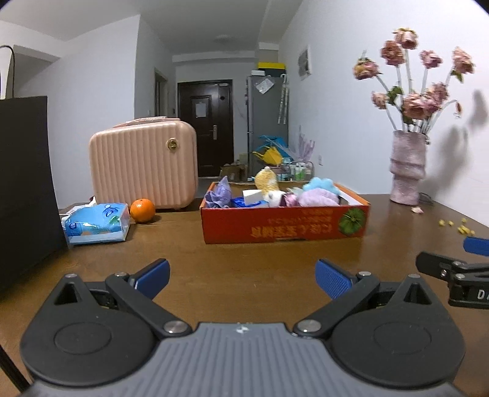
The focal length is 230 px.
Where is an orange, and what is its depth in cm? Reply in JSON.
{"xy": [142, 210], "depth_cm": 51.4}
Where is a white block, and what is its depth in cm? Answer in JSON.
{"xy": [252, 194], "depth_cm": 45.2}
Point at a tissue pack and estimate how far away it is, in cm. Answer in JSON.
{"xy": [96, 224], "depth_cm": 39.5}
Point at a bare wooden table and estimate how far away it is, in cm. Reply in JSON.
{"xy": [244, 253], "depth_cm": 39.0}
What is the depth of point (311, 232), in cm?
42.2
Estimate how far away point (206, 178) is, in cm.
493.7
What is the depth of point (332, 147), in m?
1.71
